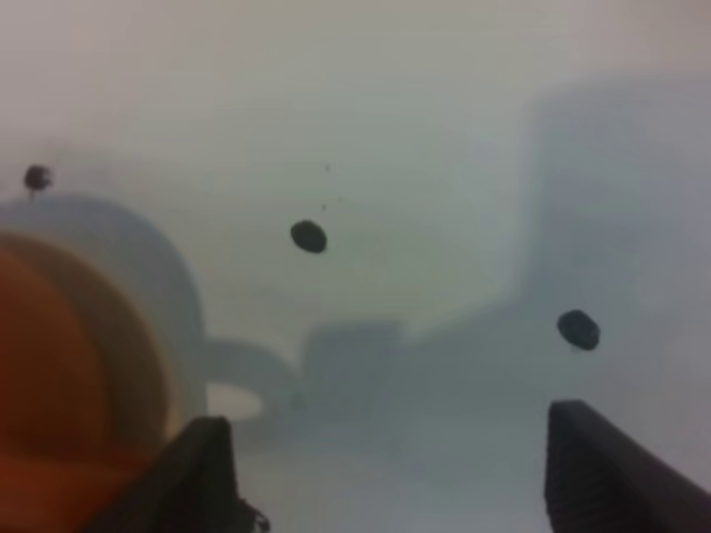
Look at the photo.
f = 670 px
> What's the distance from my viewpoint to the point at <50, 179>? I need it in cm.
About 18.4 cm
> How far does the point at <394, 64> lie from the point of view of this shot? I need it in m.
About 0.190 m
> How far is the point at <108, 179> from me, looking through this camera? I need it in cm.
About 18.3 cm
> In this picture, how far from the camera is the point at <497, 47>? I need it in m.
About 0.190 m
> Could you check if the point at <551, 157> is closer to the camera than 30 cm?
Yes
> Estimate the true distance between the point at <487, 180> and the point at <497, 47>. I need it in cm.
About 4.1 cm
